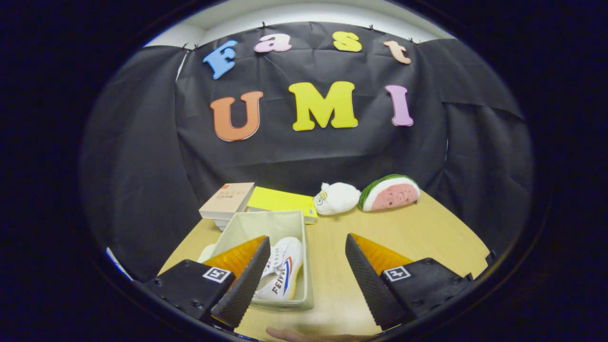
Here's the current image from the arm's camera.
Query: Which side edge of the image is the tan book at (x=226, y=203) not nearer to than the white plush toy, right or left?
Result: right
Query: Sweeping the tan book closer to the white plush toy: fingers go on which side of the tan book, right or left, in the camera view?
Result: left
